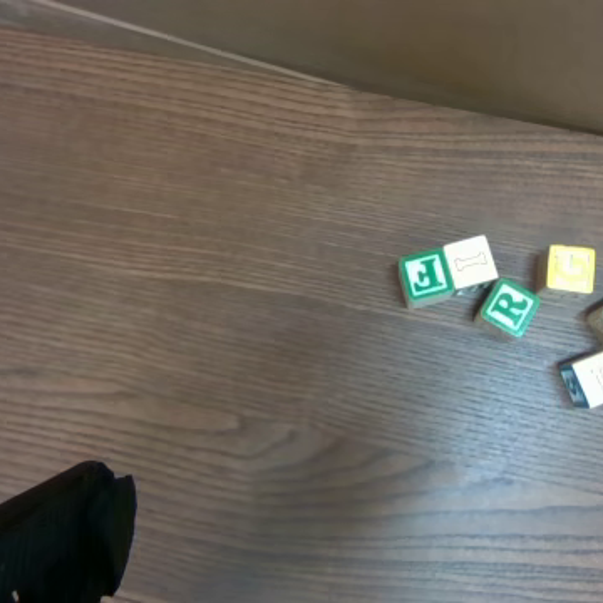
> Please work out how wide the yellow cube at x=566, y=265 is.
Close to 3.5 cm.
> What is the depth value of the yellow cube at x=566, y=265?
The depth is 35.6 cm.
